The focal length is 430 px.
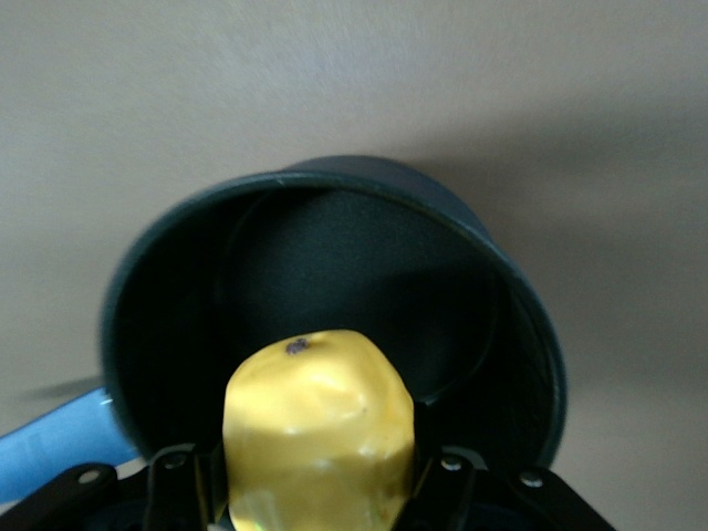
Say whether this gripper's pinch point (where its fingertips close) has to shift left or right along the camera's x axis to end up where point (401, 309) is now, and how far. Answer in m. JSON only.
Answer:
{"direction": "right", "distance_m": 0.034}

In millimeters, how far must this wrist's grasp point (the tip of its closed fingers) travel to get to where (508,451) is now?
77

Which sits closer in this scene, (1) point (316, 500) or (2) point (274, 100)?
(1) point (316, 500)

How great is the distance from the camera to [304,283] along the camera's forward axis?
0.23m

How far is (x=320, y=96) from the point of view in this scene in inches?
7.90

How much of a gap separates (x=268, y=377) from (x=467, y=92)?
14.9 cm

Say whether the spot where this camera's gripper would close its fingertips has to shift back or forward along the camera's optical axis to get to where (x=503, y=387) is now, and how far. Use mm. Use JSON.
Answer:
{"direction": "forward", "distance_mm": 39}

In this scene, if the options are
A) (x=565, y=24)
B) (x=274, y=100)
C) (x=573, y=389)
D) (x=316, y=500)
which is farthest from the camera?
(x=573, y=389)

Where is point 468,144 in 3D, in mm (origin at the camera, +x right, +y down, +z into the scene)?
(52, -57, 198)

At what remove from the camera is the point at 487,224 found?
0.21 metres

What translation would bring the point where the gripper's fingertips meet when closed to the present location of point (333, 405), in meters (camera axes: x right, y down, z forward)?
(0.004, -0.021, -0.044)

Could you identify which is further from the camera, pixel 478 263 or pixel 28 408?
pixel 28 408

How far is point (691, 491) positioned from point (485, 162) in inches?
9.08

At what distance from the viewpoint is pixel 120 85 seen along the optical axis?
8.37 inches

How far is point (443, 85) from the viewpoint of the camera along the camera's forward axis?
0.19 meters

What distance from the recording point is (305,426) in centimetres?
11.9

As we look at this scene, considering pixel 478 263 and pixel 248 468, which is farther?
pixel 478 263

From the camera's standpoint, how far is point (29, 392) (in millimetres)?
299

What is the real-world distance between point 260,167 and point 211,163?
1.03 inches

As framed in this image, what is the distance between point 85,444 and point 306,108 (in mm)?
184

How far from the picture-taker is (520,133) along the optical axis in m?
0.19

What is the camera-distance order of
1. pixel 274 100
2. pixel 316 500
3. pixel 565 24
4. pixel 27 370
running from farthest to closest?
pixel 27 370
pixel 274 100
pixel 565 24
pixel 316 500

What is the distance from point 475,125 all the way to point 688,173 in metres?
0.10

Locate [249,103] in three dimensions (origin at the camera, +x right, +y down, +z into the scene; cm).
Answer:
(-5.2, -7.9, 20.6)

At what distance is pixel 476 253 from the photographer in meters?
0.21

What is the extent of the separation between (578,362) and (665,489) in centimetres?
10.5

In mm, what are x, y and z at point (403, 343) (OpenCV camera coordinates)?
(25, 42, 234)
